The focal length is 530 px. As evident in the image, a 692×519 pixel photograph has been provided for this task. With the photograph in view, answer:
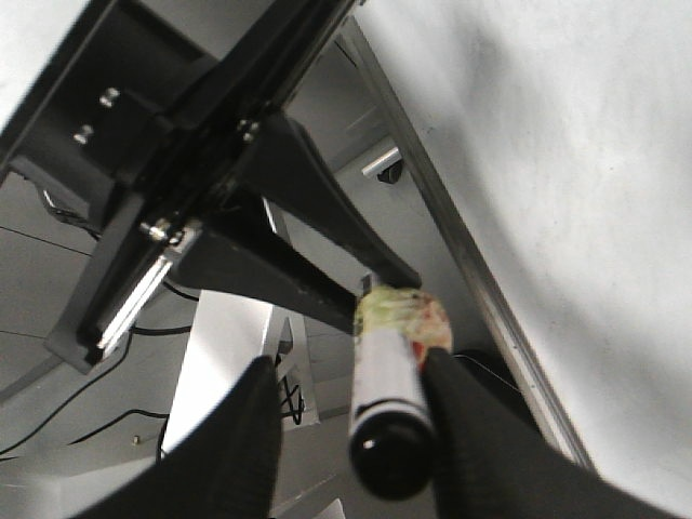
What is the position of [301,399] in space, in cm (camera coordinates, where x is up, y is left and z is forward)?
(-17.6, 5.7, 61.6)

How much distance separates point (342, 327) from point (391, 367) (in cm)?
7.8

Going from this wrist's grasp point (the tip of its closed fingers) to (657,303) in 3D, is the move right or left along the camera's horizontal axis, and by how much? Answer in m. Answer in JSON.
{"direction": "right", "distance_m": 0.100}

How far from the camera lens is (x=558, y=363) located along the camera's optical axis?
0.755 ft

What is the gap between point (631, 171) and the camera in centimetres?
17.4

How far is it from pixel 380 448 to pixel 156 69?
0.12 meters

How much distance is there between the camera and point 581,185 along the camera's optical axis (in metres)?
0.20

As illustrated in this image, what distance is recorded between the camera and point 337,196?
0.16m

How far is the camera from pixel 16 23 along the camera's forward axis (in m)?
0.13

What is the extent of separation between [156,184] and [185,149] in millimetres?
13

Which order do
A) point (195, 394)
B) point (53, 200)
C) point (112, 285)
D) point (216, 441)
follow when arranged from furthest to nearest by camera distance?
point (195, 394) > point (53, 200) > point (112, 285) > point (216, 441)

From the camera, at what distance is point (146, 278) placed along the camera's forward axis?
172mm

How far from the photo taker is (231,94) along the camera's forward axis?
5.87 inches

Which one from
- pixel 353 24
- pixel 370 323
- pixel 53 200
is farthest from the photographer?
pixel 353 24

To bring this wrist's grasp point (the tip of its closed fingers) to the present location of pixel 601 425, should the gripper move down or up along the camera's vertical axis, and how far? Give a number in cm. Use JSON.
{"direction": "down", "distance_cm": 3.8}

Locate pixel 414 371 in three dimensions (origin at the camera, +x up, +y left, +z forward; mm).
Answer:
(-25, -13, 106)

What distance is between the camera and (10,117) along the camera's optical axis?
14.8cm

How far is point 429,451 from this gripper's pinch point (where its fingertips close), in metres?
0.04

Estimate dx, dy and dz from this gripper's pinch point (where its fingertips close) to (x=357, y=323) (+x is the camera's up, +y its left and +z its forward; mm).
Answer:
(11, -1, 30)

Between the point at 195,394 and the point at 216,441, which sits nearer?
the point at 216,441

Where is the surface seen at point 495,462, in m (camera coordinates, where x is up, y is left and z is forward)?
(-0.029, -0.020, 0.072)

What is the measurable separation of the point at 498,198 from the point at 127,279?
16.6cm

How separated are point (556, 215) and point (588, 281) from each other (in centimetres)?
2.9

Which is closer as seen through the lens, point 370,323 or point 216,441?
point 216,441

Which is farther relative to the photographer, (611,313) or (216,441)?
(611,313)

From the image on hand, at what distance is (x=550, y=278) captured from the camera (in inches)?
8.82

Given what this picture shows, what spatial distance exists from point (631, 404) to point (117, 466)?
579 millimetres
